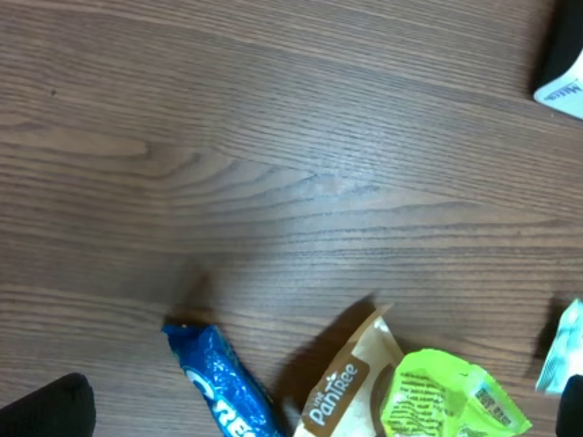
**How far left or right of the fingertips is the green snack bag near (451, 413) in millimeters? Return JSON. Positive means right.**
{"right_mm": 94}

**How far forward until the jaws are level with the green snack bag near (451, 413) in millimeters? Return JSON.**
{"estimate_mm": 156}

**How big a vertical shift, in the gripper's frame, aims the gripper at the green snack bag near (451, 413) in millimeters? Return JSON. Positive means up.**
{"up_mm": -172}

